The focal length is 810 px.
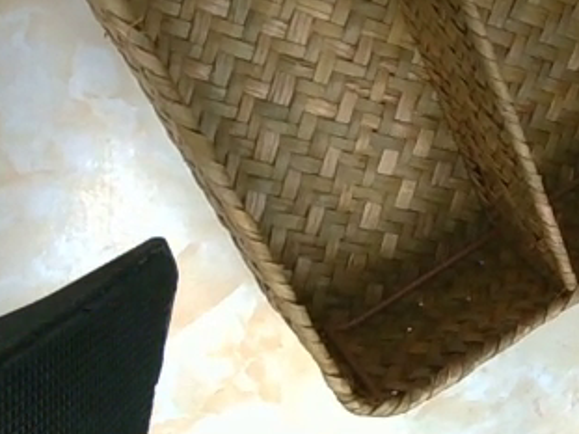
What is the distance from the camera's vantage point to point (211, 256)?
28.7 cm

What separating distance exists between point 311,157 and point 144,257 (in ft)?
0.49

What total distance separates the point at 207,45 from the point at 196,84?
0.01m

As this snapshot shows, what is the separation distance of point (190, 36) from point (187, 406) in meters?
0.14

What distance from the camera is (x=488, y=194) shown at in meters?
0.29

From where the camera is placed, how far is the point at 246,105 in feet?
0.88

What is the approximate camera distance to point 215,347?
0.986 ft

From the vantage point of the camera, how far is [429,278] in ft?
1.00

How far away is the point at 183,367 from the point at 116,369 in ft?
0.59

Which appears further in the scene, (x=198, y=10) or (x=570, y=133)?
(x=570, y=133)

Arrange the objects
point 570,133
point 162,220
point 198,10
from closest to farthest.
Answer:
point 198,10 < point 162,220 < point 570,133

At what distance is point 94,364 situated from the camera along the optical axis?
0.378 feet

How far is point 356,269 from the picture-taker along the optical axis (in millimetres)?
300

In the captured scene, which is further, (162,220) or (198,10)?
(162,220)

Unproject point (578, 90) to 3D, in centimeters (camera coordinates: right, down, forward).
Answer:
(11.1, -4.8, 29.4)

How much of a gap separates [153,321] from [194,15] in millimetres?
138

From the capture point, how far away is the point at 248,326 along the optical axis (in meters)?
0.30

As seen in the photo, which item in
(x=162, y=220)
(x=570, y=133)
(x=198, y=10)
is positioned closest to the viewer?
(x=198, y=10)

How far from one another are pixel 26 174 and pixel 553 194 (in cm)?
18.8

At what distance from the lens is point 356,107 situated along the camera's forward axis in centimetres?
27.6

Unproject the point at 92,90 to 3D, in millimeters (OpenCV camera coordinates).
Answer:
(-59, -39, 256)

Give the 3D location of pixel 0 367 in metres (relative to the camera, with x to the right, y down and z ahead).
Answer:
(-0.030, 0.016, 0.092)
